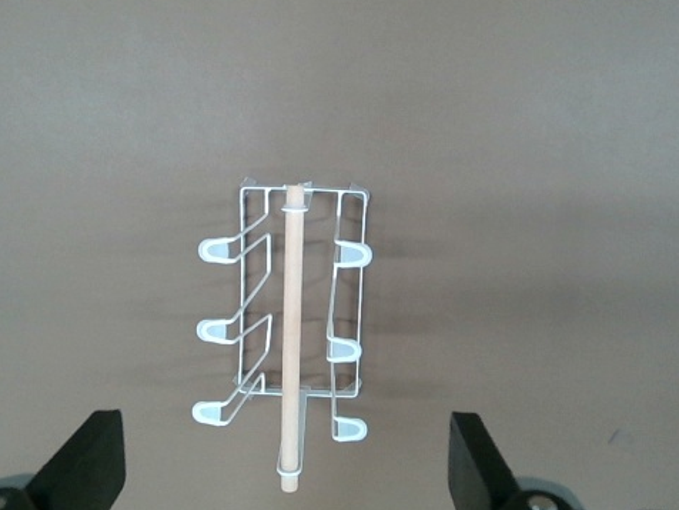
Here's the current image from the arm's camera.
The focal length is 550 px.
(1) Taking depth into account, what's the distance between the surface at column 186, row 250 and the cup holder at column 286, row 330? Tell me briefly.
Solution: Close to 21.6 cm.
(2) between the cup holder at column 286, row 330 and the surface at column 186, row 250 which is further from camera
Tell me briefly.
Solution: The surface at column 186, row 250, I'd say.
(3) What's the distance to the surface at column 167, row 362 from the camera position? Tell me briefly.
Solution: It's roughly 61.8 cm from the lens.
